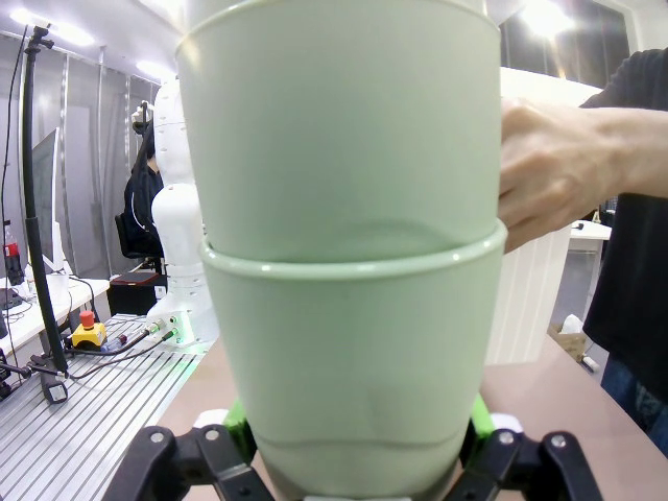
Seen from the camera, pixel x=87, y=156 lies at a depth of 3455 millimeters.
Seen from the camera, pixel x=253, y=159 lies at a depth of 64 millimeters.
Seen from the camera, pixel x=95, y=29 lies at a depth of 2632 millimeters.
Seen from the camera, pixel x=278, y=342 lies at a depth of 74 millimeters.
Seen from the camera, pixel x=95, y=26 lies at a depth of 2574 millimeters.
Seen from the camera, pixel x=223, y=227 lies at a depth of 73 millimeters.
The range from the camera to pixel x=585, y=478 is 66 millimeters.
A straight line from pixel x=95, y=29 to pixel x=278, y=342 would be 4187 millimeters long.
